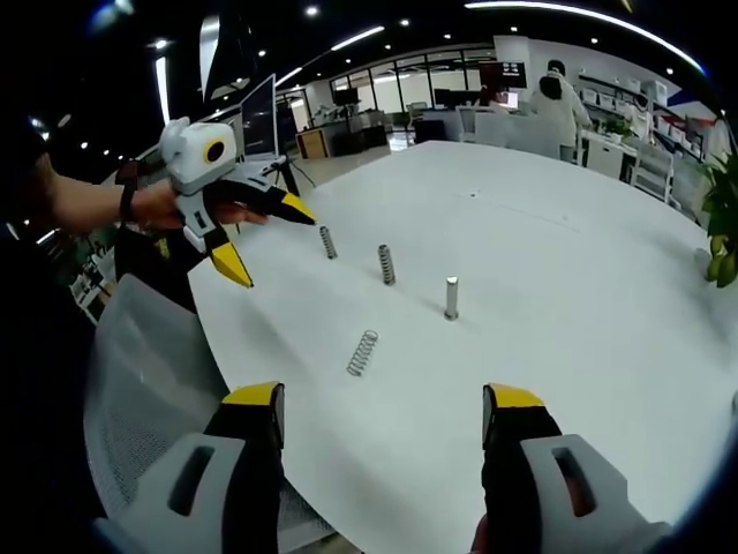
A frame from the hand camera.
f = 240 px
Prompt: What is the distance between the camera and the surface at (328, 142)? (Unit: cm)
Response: about 433.7 centimetres

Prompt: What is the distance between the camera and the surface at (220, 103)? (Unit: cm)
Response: about 367.0 centimetres

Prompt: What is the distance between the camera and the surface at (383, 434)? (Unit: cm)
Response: about 18.9 centimetres

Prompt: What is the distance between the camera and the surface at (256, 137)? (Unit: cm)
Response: about 58.3 centimetres

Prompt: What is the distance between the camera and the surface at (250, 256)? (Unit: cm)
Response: about 48.4 centimetres

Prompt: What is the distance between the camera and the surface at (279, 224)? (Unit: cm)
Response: about 58.2 centimetres

